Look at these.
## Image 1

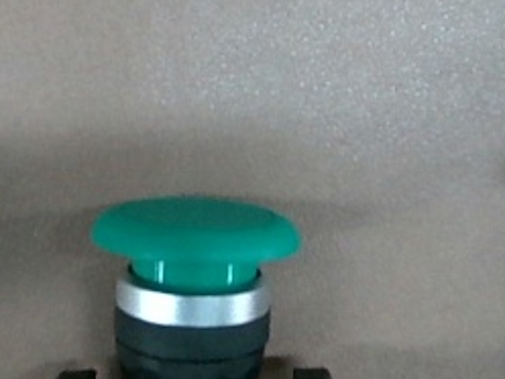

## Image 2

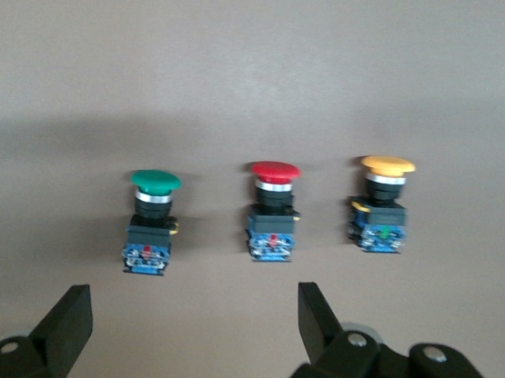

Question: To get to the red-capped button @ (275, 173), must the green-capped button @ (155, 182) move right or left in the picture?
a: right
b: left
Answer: a

